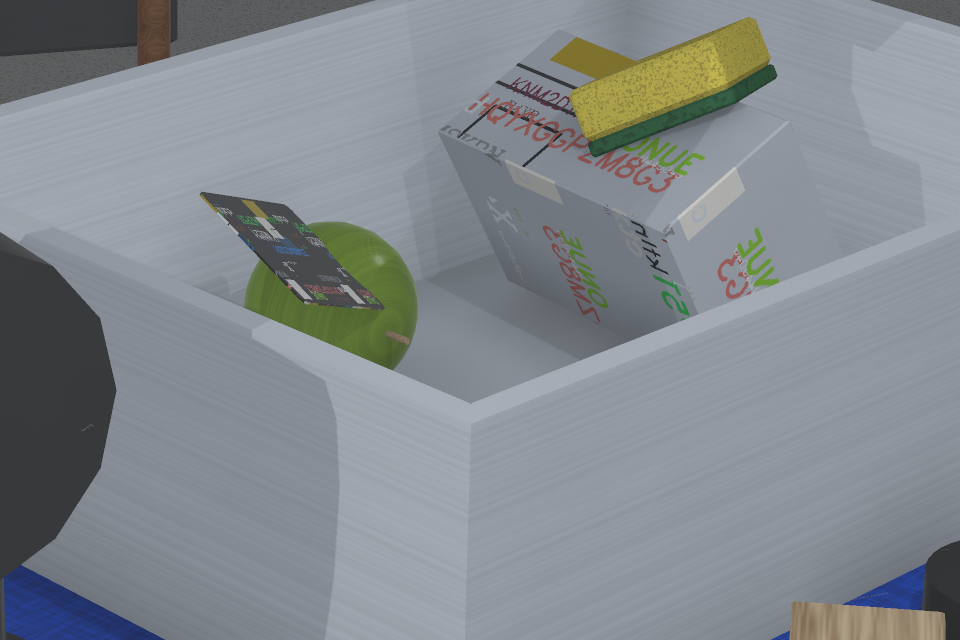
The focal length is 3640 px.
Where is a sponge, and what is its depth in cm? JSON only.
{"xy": [673, 86], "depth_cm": 131.9}
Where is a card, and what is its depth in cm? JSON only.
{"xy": [292, 252], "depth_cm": 126.4}
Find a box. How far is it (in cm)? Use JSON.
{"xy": [635, 200], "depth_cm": 130.6}
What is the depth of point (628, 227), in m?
1.307
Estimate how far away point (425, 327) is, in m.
1.401
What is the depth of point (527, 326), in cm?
140.5
